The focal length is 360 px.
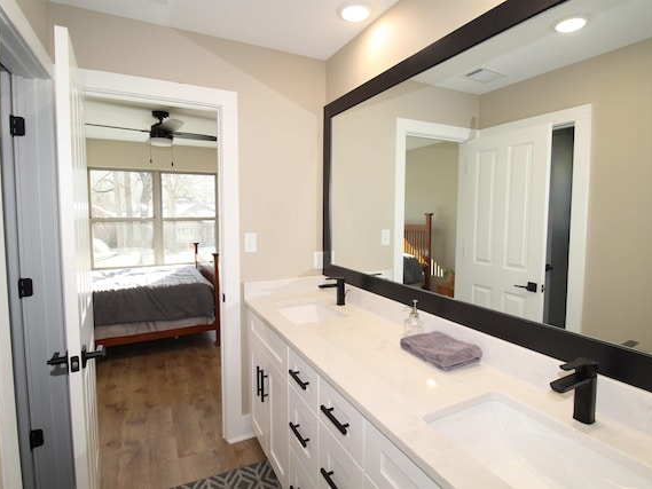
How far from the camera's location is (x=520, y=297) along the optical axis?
4.15 feet

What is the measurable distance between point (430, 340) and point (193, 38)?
2.01 metres

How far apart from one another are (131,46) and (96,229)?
15.4 ft

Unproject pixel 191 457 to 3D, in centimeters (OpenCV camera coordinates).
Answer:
(-79, 126, 212)

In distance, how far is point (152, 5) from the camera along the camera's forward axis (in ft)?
5.68

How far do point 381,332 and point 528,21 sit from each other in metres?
1.29

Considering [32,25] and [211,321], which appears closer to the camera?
[32,25]

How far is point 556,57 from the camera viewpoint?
1118 mm

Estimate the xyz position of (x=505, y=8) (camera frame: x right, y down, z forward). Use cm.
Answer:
(60, -79, 121)

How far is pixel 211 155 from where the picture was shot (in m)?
6.28

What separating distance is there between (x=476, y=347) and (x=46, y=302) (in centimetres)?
181

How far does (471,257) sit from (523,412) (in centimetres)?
64

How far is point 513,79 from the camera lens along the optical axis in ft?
4.13

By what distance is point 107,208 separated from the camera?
18.8ft

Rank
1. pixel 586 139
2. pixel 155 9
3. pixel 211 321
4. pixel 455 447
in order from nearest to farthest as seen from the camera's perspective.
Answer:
pixel 455 447
pixel 586 139
pixel 155 9
pixel 211 321

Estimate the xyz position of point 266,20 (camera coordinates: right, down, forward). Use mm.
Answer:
(-311, -1174, 1876)

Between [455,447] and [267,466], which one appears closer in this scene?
[455,447]

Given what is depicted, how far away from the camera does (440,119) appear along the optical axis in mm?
1581

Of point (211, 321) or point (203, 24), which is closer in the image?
point (203, 24)

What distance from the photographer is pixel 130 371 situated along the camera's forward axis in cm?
327

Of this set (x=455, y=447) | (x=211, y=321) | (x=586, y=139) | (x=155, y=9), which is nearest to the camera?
(x=455, y=447)

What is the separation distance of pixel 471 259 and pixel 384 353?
20.8 inches

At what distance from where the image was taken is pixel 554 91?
113 cm
